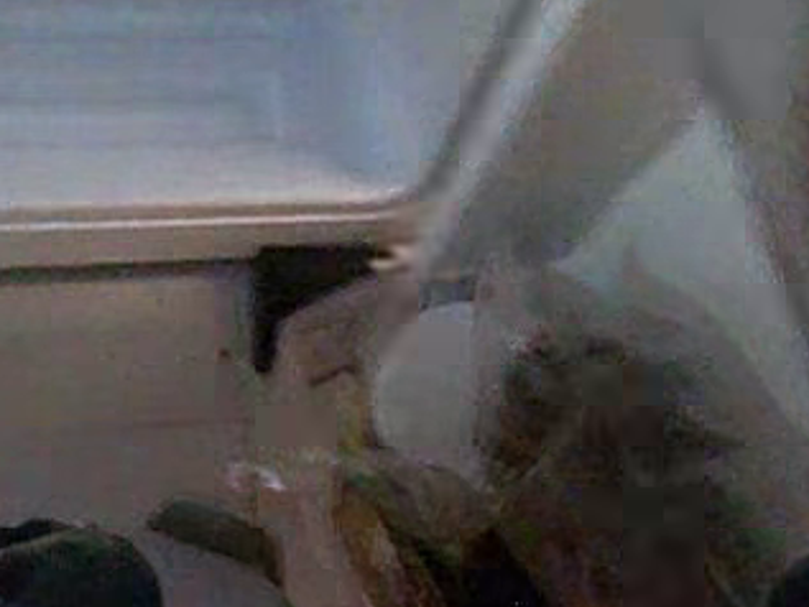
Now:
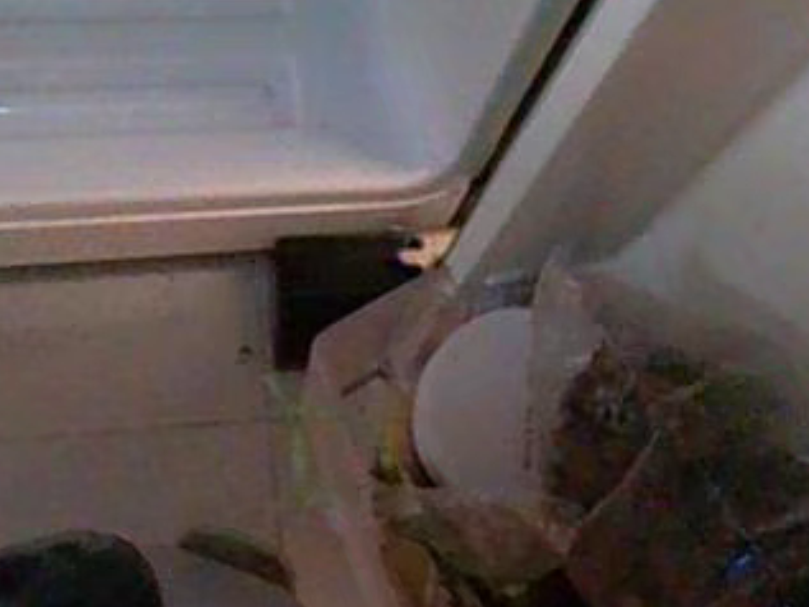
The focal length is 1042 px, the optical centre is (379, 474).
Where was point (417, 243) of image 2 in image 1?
[386, 253]
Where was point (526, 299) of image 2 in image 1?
[472, 293]
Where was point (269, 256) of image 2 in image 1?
[249, 264]
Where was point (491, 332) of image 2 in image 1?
[441, 323]
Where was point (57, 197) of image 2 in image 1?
[49, 204]
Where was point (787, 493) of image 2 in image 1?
[692, 454]
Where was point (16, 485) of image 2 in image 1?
[2, 474]
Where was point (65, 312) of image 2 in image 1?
[53, 311]
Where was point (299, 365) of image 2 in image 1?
[274, 362]
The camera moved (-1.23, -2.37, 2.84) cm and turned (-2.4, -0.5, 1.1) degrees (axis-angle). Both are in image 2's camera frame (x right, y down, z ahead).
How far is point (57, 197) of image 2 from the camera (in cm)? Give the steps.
Same point in image 1: (49, 204)
Lens distortion: small
Corrected for the turn = (49, 204) rotated by (2.4, 0.5, -1.1) degrees = (50, 164)
Shift in y = 164 - 197 = -33 px
Pixels from centre = 164 - 474 = -310 px
Depth = (focal length · move down - pixels from centre · move ahead) / shift = (1042 · (-2.37) - (-310) · 2.84) / (-33) = (-2469.54 - (-880.4)) / (-33) = -1589.14 / (-33) = 48.2 cm
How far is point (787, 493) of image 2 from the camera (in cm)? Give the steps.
Same point in image 1: (692, 454)
Lens distortion: small
Corrected for the turn = (692, 454) rotated by (2.4, 0.5, -1.1) degrees = (702, 404)
Shift in y = 404 - 493 = -89 px
Pixels from centre = 404 - 474 = -70 px
Depth = (focal length · move down - pixels from centre · move ahead) / shift = (1042 · (-2.37) - (-70) · 2.84) / (-89) = (-2469.54 - (-198.8)) / (-89) = -2270.74 / (-89) = 25.5 cm
